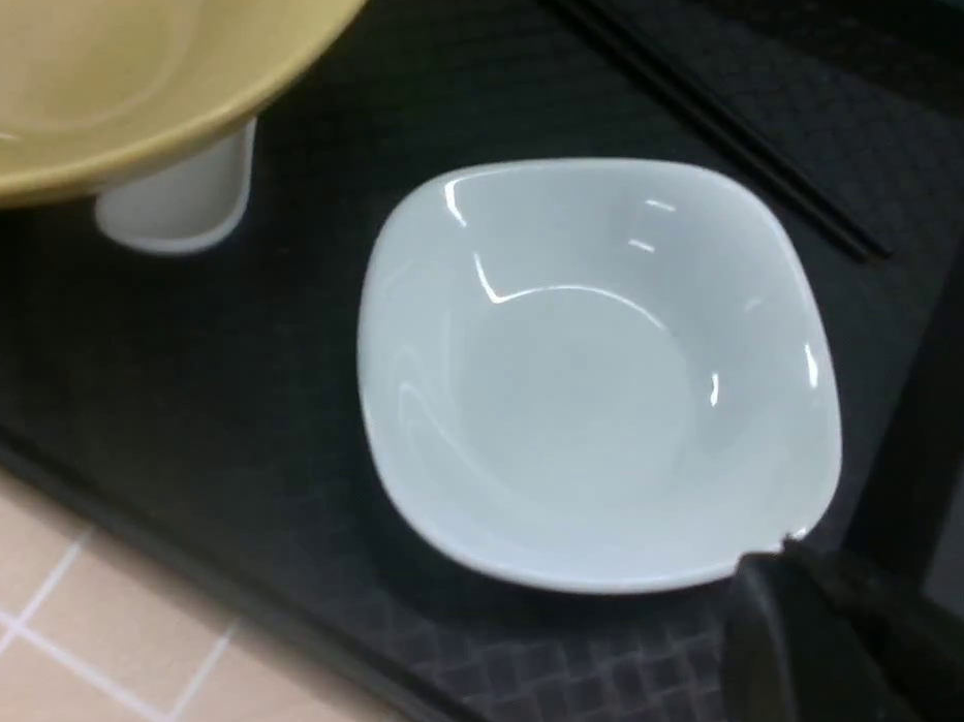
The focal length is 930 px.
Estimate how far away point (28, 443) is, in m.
0.254
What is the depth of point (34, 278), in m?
0.276
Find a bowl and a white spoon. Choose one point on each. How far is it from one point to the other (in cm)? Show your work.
Bowl: pixel (36, 83), depth ≈ 28.7 cm
White spoon: pixel (180, 206), depth ≈ 28.5 cm
Offset in the image plane ≈ 5.8 cm
Depth offset = 28.7 - 28.5 = 0.2 cm
Total distance = √(offset in the image plane² + depth offset²) = √(5.8² + 0.2²) = 5.8 cm
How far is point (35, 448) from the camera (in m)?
0.253
